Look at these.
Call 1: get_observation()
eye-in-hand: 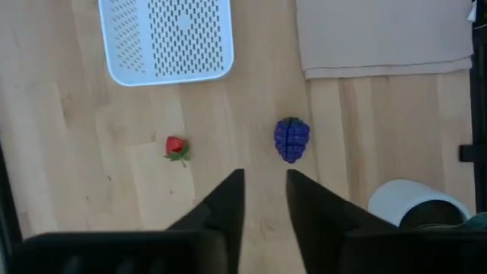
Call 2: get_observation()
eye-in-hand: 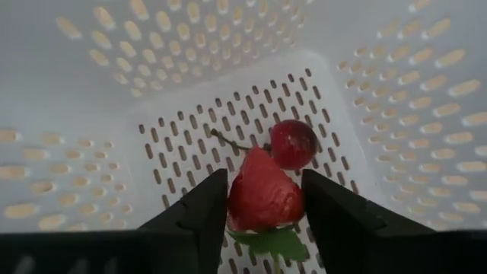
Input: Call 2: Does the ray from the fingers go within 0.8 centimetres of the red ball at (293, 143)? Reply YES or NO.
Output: NO.
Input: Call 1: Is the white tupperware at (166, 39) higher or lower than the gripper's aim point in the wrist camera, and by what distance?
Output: In the wrist camera image, the vertical offset of the white tupperware at (166, 39) from the gripper's pointing line is 7.0 centimetres up.
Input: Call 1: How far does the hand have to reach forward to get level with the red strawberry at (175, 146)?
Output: The red strawberry at (175, 146) lies ahead of the gripper tips, along the gripper axis, by 23.2 centimetres.
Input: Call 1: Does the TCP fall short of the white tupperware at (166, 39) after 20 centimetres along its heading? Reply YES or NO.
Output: YES.
